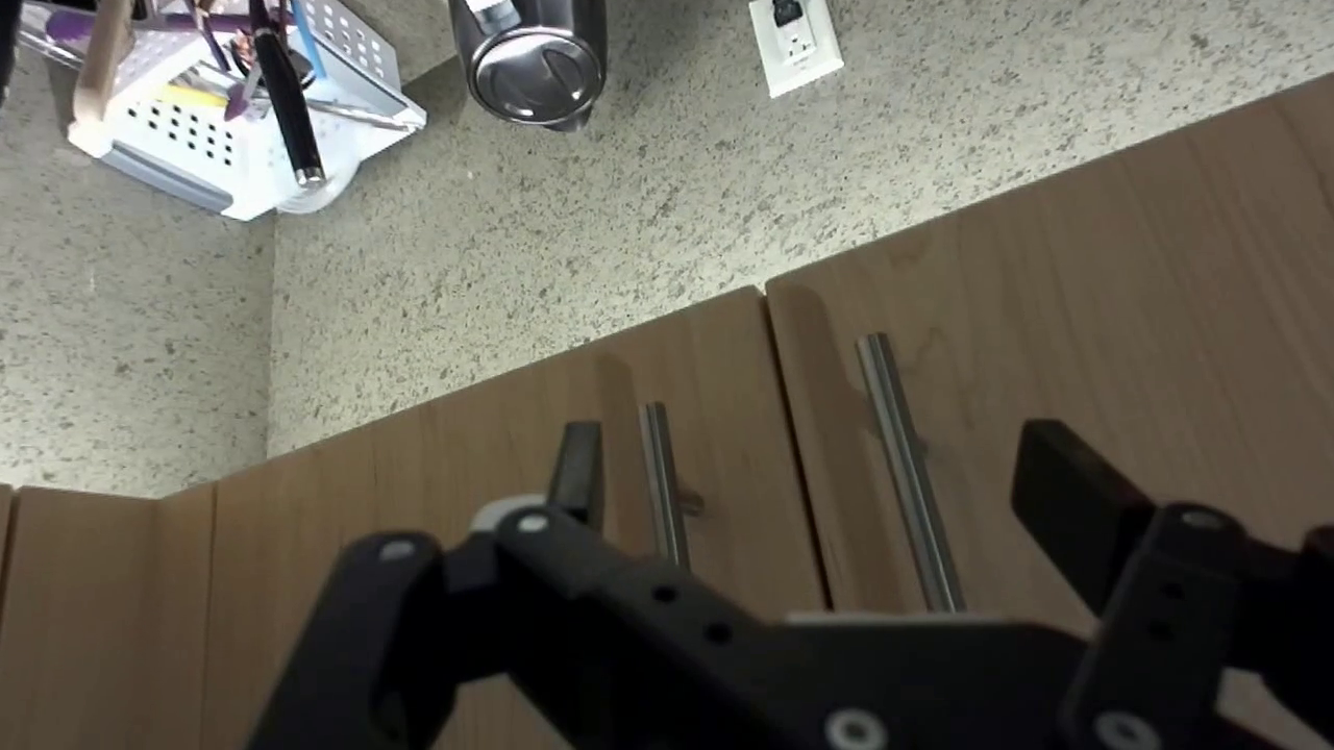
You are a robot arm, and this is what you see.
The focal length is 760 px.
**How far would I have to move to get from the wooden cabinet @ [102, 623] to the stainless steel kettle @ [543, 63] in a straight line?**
Looks like 51 centimetres.

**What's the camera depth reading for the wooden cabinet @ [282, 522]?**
Approximately 43 centimetres.

